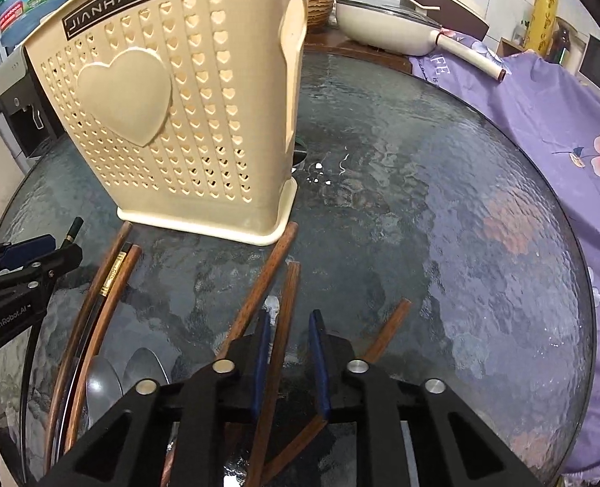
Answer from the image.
[request] Compute the depth of the point at x=319, y=347 in camera coordinates.
[reply] 9 centimeters
[request] Which is nearer to the camera, would you say: the point at x=494, y=182 or the point at x=282, y=408?
[reply] the point at x=282, y=408
[request] Work out which of the point at x=224, y=80 and the point at x=345, y=116 is closer to the camera.
[reply] the point at x=224, y=80
[request] Would you say the point at x=357, y=288 sits under 27 centimeters away from the camera?
[reply] yes
[request] So how far away from us is the point at x=105, y=301 in this picture?
[reply] 12 centimeters
[request] Quick check: how far is the point at x=224, y=80 from the point at x=345, y=116?
[reply] 22 centimeters
